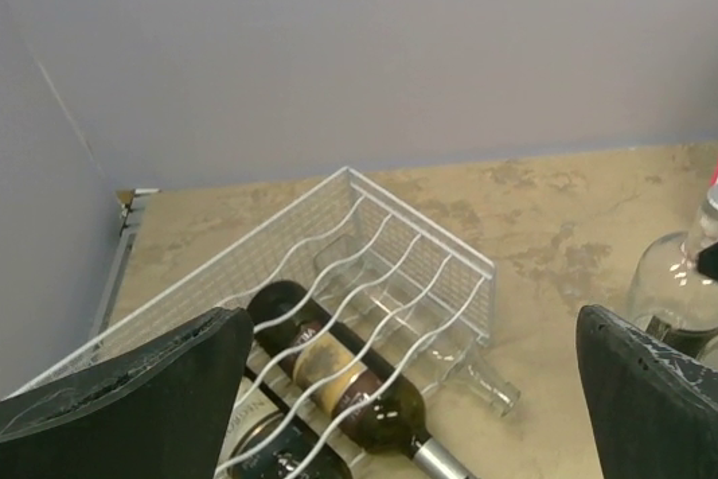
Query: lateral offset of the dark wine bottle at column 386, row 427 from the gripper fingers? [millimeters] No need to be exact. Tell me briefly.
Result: From here, 39 mm to the left.
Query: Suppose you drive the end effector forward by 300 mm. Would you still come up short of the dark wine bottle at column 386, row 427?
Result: no
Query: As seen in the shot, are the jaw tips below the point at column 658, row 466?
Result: No.
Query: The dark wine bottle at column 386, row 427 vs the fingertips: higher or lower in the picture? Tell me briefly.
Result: In the picture, the dark wine bottle at column 386, row 427 appears lower than the fingertips.
